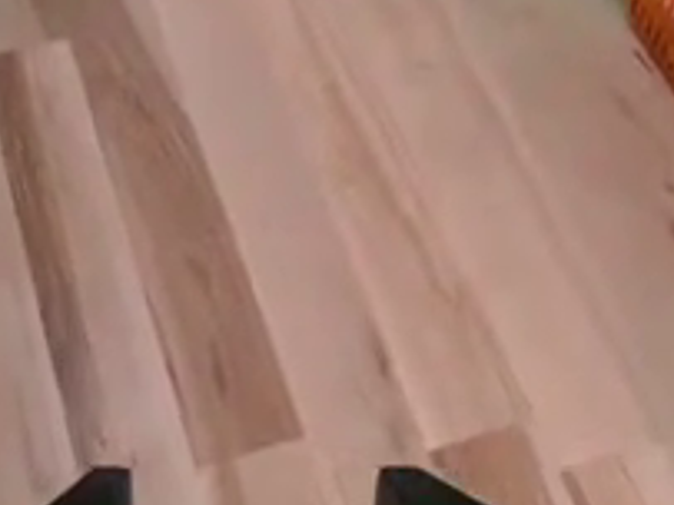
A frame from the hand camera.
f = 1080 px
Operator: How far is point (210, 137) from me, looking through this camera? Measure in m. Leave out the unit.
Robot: 0.491
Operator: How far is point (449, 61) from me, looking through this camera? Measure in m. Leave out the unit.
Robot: 0.526
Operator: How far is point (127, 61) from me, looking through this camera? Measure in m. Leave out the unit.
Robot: 0.512
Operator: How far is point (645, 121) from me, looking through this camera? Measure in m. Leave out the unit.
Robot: 0.515
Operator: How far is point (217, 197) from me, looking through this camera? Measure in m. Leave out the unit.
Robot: 0.474
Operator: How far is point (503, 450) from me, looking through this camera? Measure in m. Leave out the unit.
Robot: 0.423
